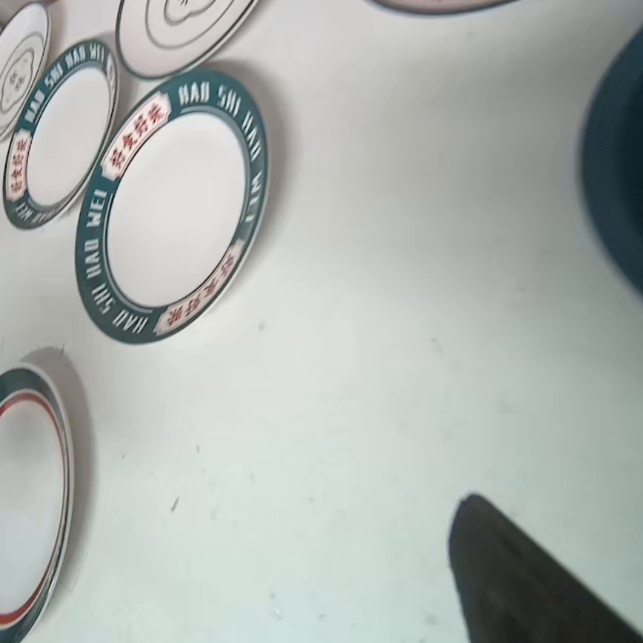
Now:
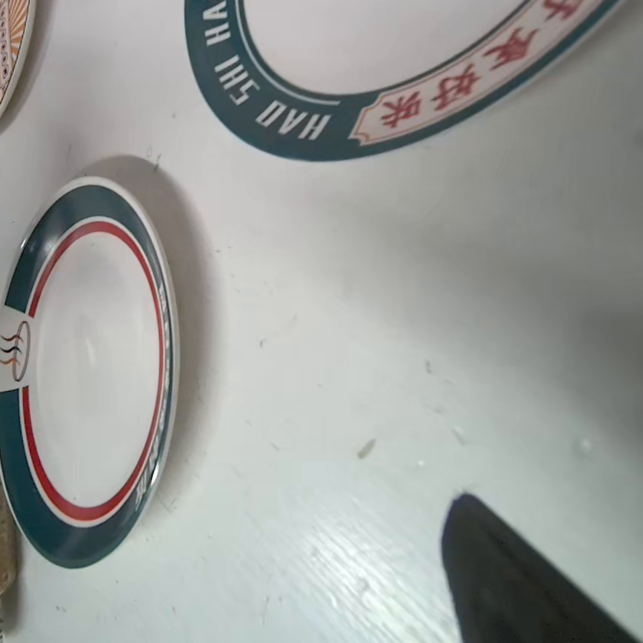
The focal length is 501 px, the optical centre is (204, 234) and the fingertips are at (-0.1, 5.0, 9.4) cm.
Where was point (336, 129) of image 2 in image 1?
[149, 326]
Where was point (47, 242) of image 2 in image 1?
out of view
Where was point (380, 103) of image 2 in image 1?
[167, 312]
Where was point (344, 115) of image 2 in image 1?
[153, 318]
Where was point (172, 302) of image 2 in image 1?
[70, 440]
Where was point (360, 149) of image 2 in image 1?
[157, 337]
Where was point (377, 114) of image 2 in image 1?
[165, 318]
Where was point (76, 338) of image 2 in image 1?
[3, 483]
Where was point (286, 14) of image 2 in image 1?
[128, 259]
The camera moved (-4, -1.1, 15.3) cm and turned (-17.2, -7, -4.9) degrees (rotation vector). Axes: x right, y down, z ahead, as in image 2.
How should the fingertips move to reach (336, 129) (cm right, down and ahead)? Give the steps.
Match in image 1: (149, 326)
Lens distortion: small
With the camera's turn undone = (149, 326) rotated by (17.2, 7, 4.9) degrees = (210, 172)
Shift in x = 210 - 336 = -126 px
Pixels from centre = 210 - 204 = 6 px
Depth = (focal length * move right - pixels from centre * move ahead) / shift = (501 * (-4) - 6 * 15.3) / (-126) = (-2004 - 91.8) / (-126) = -2095.8 / (-126) = 16.6 cm
Right of the camera ~ 4.4 cm
Down from the camera ~ -3.3 cm
Offset = (right, down, depth) - fingertips = (4.4, -3.3, 16.6) - (-0.1, 5.0, 9.4) = (4.5, -8.3, 7.2) cm
Is that point where the fingertips would close? no
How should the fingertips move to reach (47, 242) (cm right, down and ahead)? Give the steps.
Match in image 1: out of view, so can't triangulate
Depth by eye ~ 30.6 cm
Right of the camera = (x - centre x) * depth / focal length = (47 - 204) * 30.6 / 501 = -9.6 cm
Down from the camera = (y - centre y) * depth / focal length = (242 - 234) * 30.6 / 501 = 0.5 cm
Offset = (right, down, depth) - fingertips = (-9.6, 0.5, 30.6) - (-0.1, 5.0, 9.4) = (-9.5, -4.5, 21.2) cm
Is that point where the fingertips would close? no
